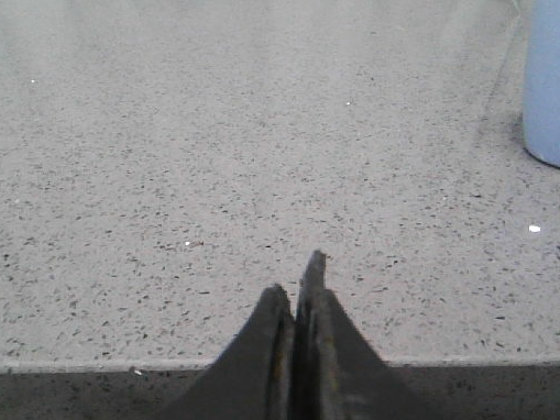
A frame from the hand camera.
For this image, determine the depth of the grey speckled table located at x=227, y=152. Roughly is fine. ~325 millimetres
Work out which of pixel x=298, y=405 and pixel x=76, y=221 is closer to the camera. Pixel x=298, y=405
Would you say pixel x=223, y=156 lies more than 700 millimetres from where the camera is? No
